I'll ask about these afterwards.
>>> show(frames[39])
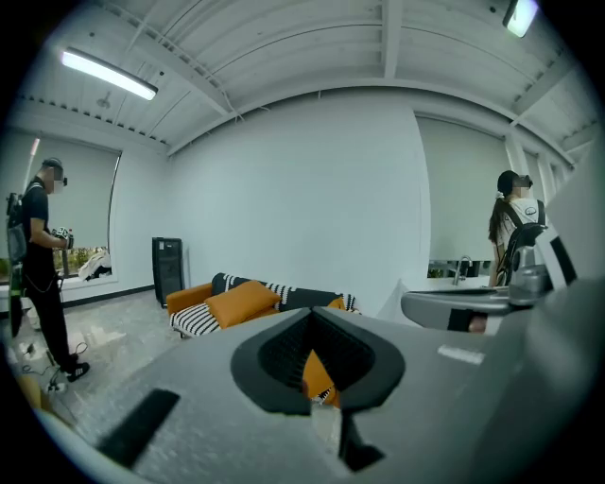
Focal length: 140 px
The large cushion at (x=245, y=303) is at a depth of 0.96 m.
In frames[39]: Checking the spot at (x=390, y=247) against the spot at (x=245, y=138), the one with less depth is the spot at (x=390, y=247).
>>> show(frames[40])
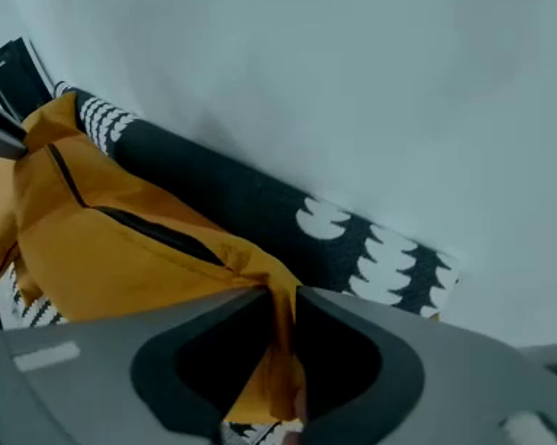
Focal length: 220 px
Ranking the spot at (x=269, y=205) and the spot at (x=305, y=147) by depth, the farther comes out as the spot at (x=269, y=205).
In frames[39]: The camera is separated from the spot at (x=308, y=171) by 1.19 m.
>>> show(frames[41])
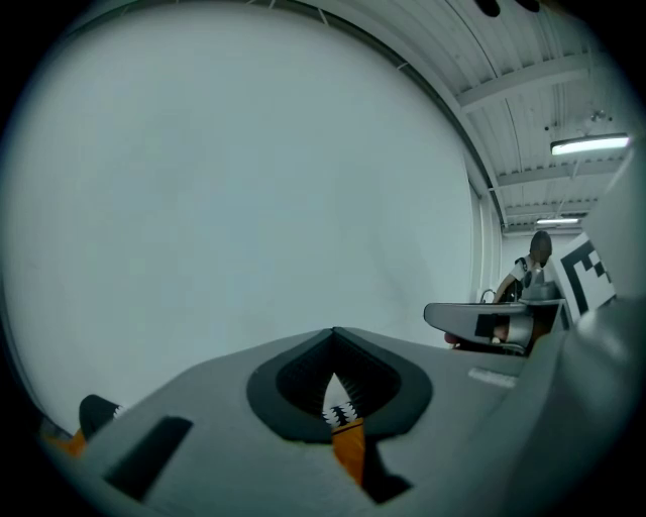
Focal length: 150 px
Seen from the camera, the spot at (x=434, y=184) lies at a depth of 0.65 m.
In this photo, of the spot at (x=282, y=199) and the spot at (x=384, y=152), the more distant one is the spot at (x=384, y=152).
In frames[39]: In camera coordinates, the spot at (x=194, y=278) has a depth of 1.72 m.
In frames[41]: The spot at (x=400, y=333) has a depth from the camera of 0.51 m.
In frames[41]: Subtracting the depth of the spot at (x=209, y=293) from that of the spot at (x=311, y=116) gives 0.09 m.
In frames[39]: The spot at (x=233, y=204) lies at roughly 1.45 m from the camera.
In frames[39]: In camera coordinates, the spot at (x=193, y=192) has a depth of 1.69 m.
